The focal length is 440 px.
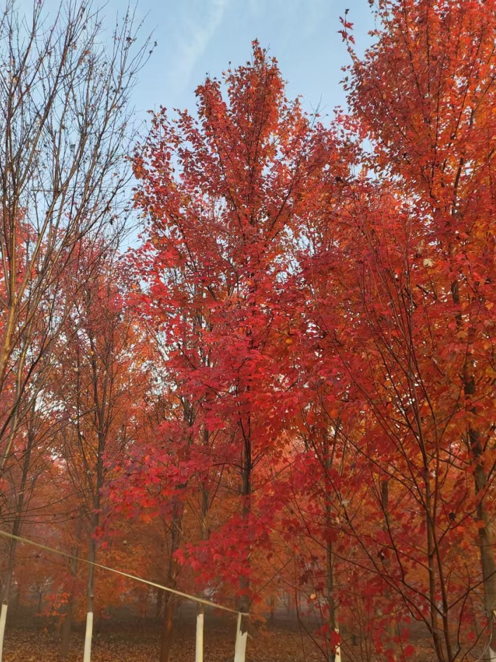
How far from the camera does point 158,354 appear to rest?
33.8 feet

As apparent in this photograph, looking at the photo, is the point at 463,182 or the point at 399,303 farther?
the point at 463,182

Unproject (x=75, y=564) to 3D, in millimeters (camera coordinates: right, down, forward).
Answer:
(-5406, 7306, 13757)

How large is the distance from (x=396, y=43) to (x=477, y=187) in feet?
7.78

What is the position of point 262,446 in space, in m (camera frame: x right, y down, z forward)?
(0.18, 1.38, 5.22)

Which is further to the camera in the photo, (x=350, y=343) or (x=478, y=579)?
(x=478, y=579)

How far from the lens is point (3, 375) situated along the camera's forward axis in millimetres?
3675

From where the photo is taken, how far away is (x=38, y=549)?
18.2 metres

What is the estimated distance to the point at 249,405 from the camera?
4.87m

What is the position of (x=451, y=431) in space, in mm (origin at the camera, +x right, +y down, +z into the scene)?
(1660, 820, 3521)

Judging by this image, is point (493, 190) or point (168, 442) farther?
point (168, 442)

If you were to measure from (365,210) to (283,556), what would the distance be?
9066mm

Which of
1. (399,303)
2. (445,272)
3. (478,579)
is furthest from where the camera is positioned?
(478,579)

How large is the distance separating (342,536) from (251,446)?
269 cm

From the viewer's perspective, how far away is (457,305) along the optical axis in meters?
3.48

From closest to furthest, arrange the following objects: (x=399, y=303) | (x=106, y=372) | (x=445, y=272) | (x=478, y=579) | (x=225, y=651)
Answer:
(x=399, y=303)
(x=445, y=272)
(x=478, y=579)
(x=106, y=372)
(x=225, y=651)

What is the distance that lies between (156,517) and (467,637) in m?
13.9

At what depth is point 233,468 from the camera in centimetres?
743

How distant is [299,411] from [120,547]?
14520 mm

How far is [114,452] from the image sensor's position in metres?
9.96

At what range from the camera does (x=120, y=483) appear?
4655 mm

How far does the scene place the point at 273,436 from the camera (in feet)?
14.8

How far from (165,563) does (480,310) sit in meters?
16.2
